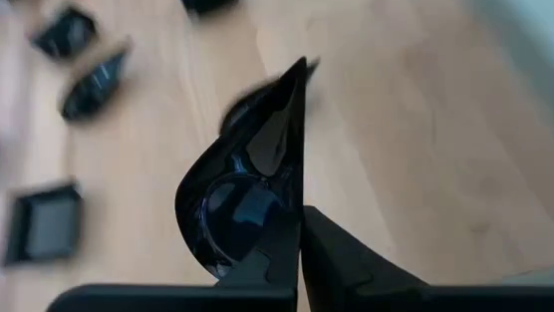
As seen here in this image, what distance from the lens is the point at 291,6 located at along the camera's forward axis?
12.24 inches

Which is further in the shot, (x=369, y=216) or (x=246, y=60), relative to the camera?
(x=246, y=60)

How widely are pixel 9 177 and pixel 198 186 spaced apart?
264 millimetres

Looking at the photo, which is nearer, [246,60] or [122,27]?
[246,60]

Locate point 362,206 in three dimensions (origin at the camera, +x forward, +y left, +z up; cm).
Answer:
(22.2, -5.8, -3.5)

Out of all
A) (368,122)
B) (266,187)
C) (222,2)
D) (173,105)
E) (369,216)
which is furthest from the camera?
(222,2)

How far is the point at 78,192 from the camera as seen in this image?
252mm

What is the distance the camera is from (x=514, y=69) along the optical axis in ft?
0.82

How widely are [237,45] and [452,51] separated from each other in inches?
7.18

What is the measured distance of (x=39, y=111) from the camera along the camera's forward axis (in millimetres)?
306

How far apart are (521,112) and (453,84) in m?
0.05

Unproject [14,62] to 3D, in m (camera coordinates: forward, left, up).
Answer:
(0.342, 0.290, 0.103)

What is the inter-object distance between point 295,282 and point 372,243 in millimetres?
166

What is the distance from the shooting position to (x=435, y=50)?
0.873 feet

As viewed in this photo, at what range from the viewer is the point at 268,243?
76 mm

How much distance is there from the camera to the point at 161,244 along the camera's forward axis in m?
0.23

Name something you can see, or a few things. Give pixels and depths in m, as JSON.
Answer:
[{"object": "black teardrop-shaped mini plate", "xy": [242, 182], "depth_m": 0.116}]

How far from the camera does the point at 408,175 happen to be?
0.23 metres
